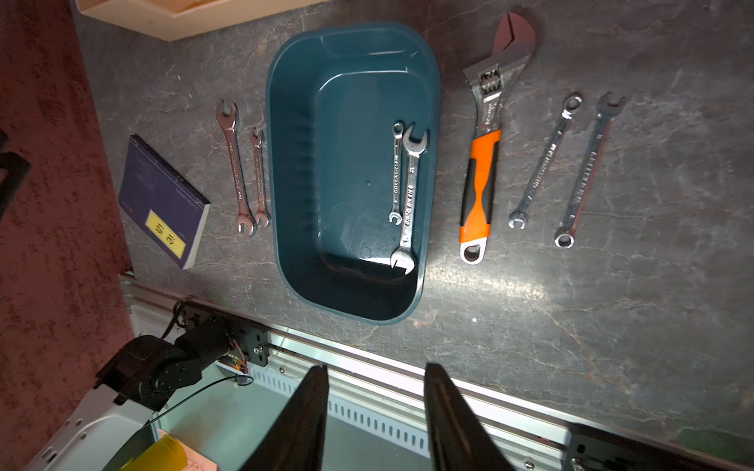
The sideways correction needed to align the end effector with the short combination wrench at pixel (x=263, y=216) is 159 mm left.
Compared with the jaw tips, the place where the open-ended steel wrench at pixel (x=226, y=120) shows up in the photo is higher.
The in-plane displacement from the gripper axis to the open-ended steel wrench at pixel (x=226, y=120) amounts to 204 mm left and 53 mm up.
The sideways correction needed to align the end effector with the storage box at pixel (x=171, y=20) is 236 mm left.
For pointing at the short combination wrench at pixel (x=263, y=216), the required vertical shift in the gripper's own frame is down.
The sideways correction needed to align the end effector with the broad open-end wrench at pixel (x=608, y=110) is 185 mm right.
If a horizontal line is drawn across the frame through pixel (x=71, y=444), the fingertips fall above it.
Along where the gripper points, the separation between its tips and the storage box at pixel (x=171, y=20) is 310 mm.
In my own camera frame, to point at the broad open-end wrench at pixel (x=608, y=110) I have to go up.
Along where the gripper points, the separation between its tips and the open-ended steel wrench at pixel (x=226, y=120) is 325 mm.
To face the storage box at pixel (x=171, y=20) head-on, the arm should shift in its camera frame up.
